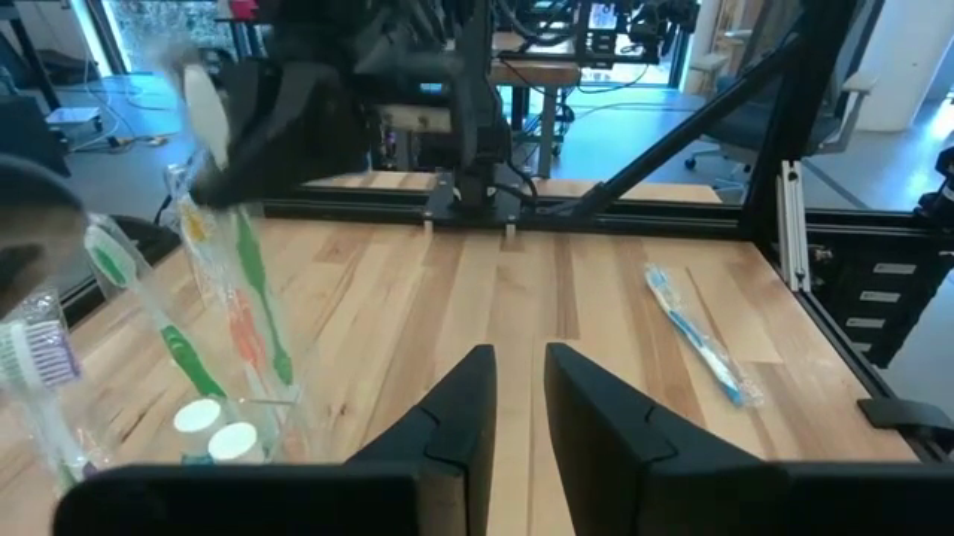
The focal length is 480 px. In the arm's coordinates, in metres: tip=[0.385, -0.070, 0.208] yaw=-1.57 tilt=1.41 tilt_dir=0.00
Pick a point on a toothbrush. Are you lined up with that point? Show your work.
Toothbrush: at (658, 280)
Spot straight below the gripper: below the image
Offset right in the image ≈ 0.182 m
Offset up in the image ≈ 0.359 m
Image right, in the arm's axes = (cos(yaw), sin(yaw)) = (cos(-1.57), sin(-1.57)) = (0.001, -1.000)
Image up, in the arm's axes = (-sin(yaw), cos(yaw)) = (1.000, 0.001)
Move = offset right × image right + offset up × image up = 0.182 × (0.001, -1.000) + 0.359 × (1.000, 0.001) = (0.359, -0.182) m
Goal = tip + move = (0.385, -0.070) + (0.359, -0.182) = (0.744, -0.252) m
Length of the move = √(0.359² + (-0.182)²) = 0.402 m
Lined up (within 0.02 m)? 0.402 ≥ 0.02, so no
